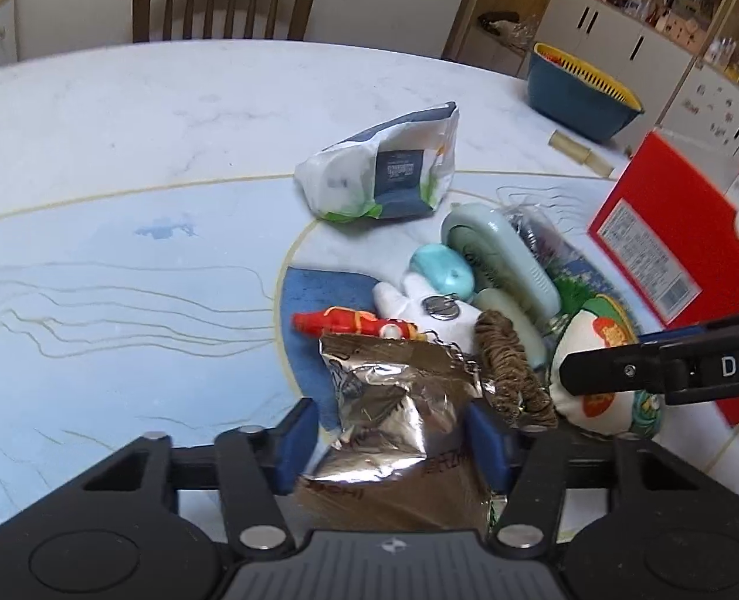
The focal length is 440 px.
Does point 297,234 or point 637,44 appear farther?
point 637,44

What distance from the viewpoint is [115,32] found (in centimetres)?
82.8

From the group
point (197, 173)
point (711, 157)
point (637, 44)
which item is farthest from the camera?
point (637, 44)

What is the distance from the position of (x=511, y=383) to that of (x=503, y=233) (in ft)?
0.297

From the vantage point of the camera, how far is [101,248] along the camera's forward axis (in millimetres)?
210

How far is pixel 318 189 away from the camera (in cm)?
25.0

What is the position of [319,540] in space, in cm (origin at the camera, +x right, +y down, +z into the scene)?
(-0.8, 3.6, 5.8)

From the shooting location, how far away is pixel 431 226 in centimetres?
28.9

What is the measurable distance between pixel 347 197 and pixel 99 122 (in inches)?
9.09

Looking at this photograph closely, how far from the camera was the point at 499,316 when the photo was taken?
0.191 meters

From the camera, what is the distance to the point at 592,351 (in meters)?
0.165

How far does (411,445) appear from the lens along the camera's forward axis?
0.135 m

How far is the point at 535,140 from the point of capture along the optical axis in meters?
0.451

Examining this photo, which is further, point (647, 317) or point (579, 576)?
point (647, 317)

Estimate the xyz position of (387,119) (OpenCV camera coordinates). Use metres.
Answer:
(0.015, -0.167, 0.385)

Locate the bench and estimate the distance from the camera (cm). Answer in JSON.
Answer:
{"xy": [104, 147], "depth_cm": 26.9}

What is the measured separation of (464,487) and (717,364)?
96 millimetres

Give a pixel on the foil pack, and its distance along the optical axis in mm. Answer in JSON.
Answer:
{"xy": [397, 411], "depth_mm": 141}

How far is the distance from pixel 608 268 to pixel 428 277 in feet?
0.601
